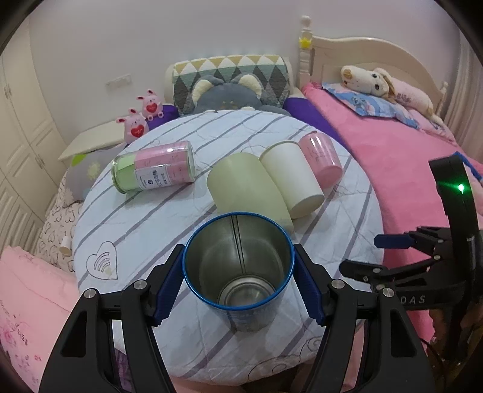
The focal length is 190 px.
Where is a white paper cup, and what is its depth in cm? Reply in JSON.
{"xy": [284, 161], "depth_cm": 22.4}
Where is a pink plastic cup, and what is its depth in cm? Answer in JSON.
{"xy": [316, 145], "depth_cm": 24.9}
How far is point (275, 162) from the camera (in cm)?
22.9
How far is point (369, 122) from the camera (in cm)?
69.8
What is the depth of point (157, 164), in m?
0.249
